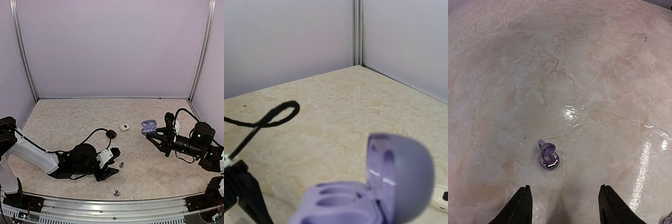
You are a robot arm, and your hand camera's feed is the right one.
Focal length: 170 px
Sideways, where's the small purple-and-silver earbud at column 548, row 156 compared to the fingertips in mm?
Left 14 millimeters.
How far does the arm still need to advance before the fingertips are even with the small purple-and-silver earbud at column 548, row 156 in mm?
53 millimeters.
